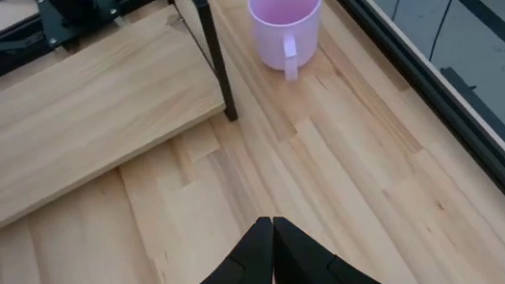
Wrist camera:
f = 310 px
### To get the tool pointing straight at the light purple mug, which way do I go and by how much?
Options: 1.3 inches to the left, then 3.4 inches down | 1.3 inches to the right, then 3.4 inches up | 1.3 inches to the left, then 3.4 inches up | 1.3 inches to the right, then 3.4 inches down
1.3 inches to the right, then 3.4 inches up

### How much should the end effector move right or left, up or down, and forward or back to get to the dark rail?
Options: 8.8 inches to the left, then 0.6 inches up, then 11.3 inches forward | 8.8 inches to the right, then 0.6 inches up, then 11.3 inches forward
8.8 inches to the right, then 0.6 inches up, then 11.3 inches forward

